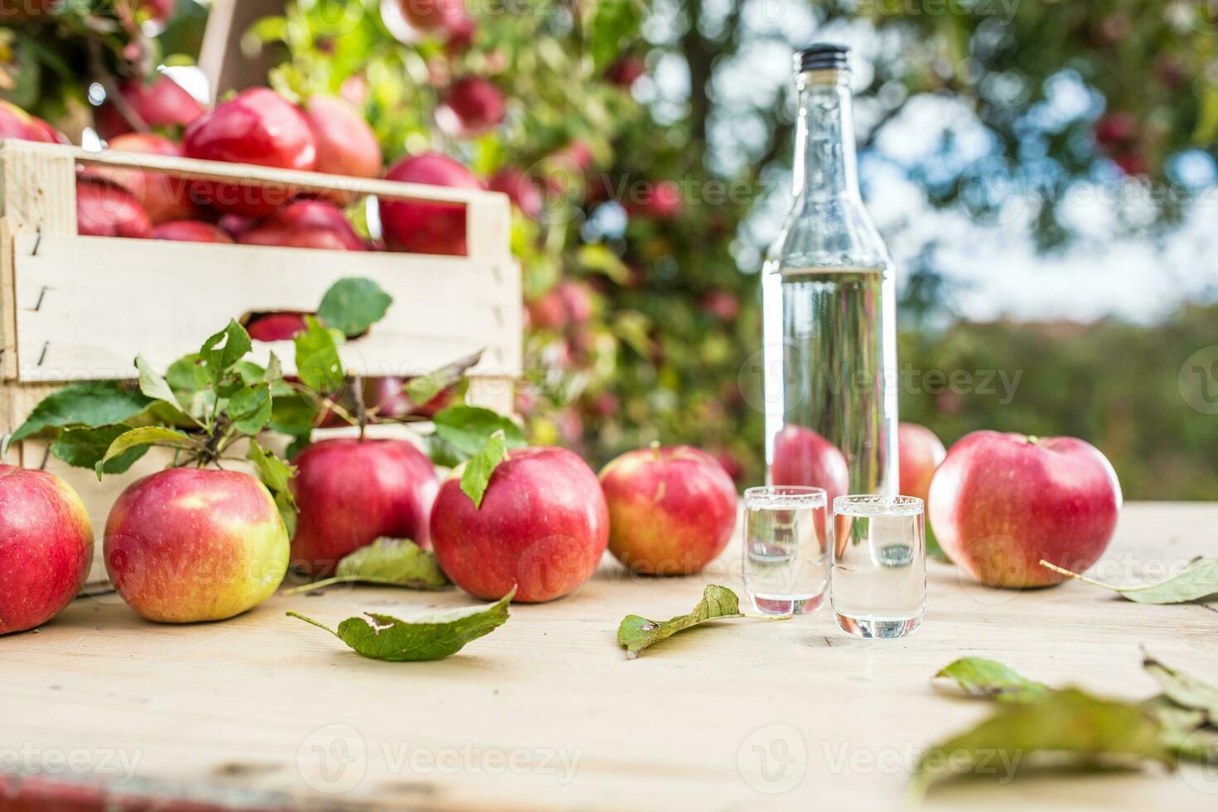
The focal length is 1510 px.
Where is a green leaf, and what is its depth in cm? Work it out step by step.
Pixel: (1046, 734)
Edges: (920, 759), (1156, 722)
Size in pixels = √((1156 − 920)² + (759 − 722)²) = 239 px
Physical size ≈ 7.6 cm
Depth = focal length × physical size ÷ size in pixels = 1510 × 7.6 ÷ 239 = 48.0 cm
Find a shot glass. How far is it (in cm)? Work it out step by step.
Pixel: (878, 565)
Edges: (878, 495), (880, 637)
Size in pixels = √((880 − 878)² + (637 − 495)²) = 142 px
Physical size ≈ 5.9 cm
Depth = focal length × physical size ÷ size in pixels = 1510 × 5.9 ÷ 142 = 62.7 cm
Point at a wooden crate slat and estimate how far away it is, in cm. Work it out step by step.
Pixel: (238, 282)
Edges: (18, 300), (519, 311)
Size in pixels = √((519 − 18)² + (311 − 300)²) = 501 px
Physical size ≈ 25.3 cm
Depth = focal length × physical size ÷ size in pixels = 1510 × 25.3 ÷ 501 = 76.3 cm
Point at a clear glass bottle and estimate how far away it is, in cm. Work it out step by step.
Pixel: (828, 306)
Edges: (821, 44), (832, 497)
Size in pixels = √((832 − 821)² + (497 − 44)²) = 453 px
Physical size ≈ 23.0 cm
Depth = focal length × physical size ÷ size in pixels = 1510 × 23.0 ÷ 453 = 76.7 cm
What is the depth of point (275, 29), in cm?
101.5
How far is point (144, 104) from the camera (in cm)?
91.0
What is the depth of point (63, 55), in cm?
89.7
